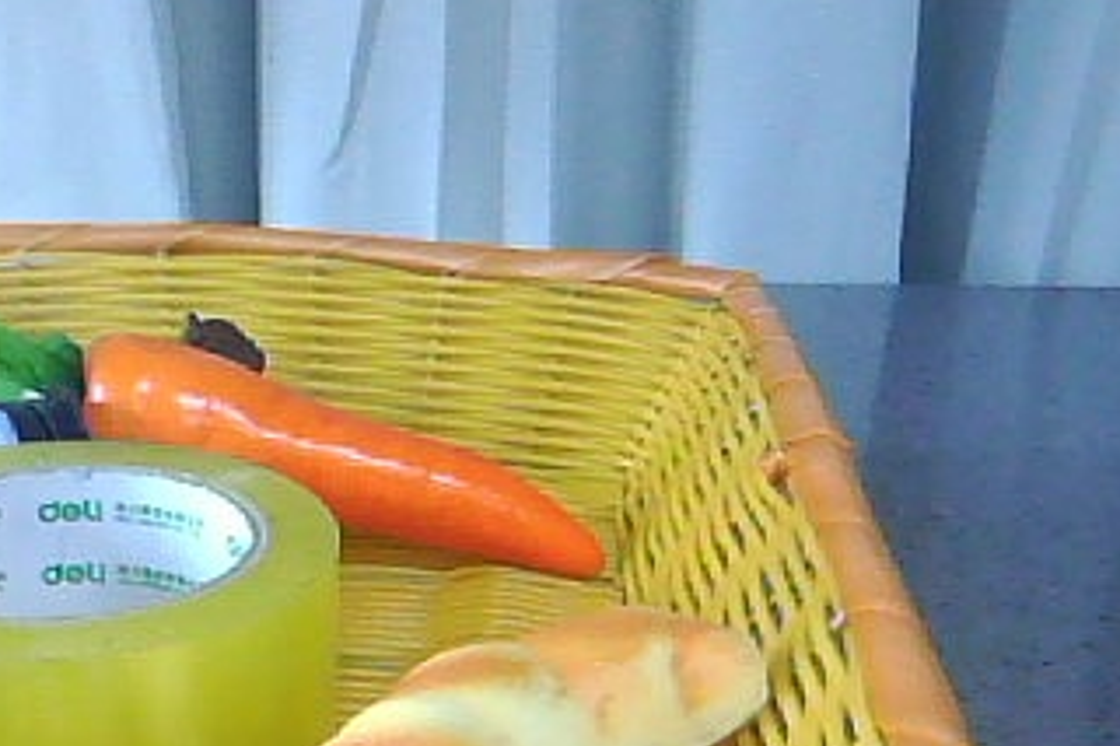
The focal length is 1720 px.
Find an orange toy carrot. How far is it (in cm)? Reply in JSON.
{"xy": [407, 485], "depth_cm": 43.2}
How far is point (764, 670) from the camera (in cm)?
30.2
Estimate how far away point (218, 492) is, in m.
0.365
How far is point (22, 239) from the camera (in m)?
0.522
